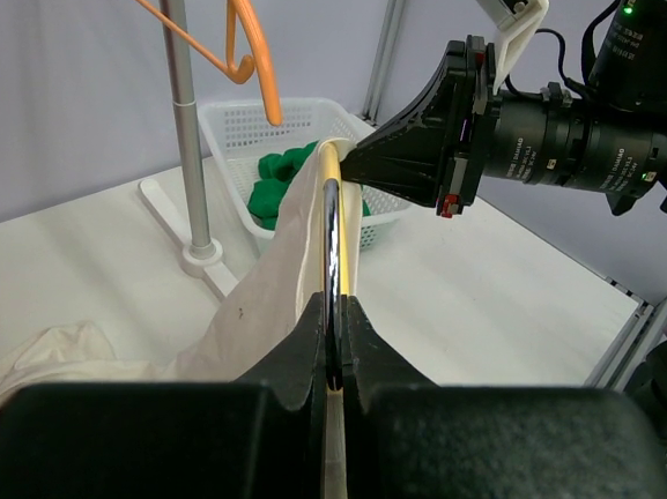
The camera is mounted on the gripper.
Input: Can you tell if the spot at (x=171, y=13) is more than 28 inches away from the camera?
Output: no
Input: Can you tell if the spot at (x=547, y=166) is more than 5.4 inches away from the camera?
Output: yes
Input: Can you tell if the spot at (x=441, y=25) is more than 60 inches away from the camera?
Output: no
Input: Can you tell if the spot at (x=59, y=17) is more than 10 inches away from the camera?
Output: yes
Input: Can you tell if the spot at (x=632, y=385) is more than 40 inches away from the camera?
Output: no
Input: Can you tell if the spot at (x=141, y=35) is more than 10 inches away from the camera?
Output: yes
